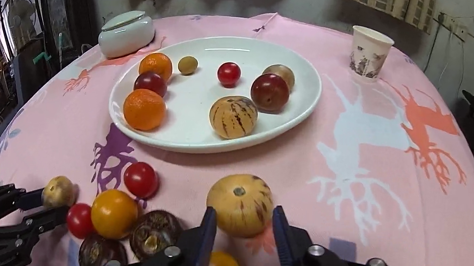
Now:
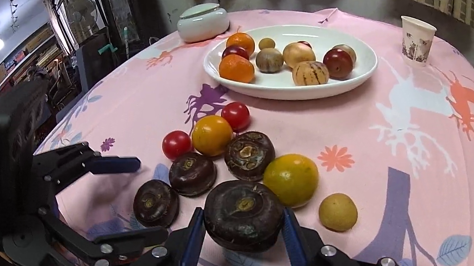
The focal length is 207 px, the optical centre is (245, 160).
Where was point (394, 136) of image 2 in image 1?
[339, 190]
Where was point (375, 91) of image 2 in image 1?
[316, 126]
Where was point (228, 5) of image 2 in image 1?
[163, 8]
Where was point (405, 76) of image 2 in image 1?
[353, 98]
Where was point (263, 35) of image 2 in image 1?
[185, 52]
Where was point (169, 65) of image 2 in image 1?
[84, 90]
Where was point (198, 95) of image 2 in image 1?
[103, 143]
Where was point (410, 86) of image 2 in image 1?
[359, 112]
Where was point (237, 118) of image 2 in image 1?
[142, 184]
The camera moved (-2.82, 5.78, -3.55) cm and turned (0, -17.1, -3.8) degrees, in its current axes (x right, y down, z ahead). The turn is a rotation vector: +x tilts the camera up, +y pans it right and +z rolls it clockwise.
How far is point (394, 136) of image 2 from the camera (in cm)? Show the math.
Match in image 1: (339, 190)
Lens distortion: too large to triangulate
Depth by eye ~ 16.9 cm
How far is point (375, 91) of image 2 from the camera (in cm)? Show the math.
Match in image 1: (316, 126)
Lens distortion: too large to triangulate
Depth by eye ~ 21.7 cm
